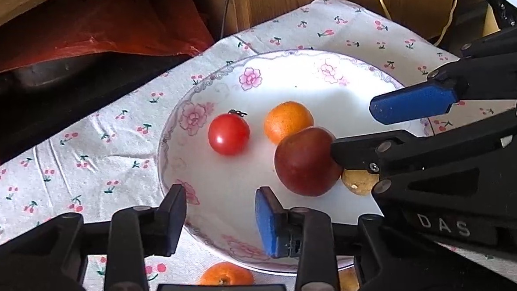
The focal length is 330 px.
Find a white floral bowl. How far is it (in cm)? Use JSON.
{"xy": [336, 87], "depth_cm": 24.5}
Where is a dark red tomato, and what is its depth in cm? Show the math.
Pixel: (229, 132)
Opposite edges: (229, 113), (229, 155)
Size in pixels = 155 − 113 = 42 px
True size ≈ 2.8 cm
Depth = focal length × true size ÷ size in pixels = 330 × 2.8 ÷ 42 = 22.0 cm
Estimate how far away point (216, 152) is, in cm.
22.5
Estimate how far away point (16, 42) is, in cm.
32.1
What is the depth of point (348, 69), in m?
0.240
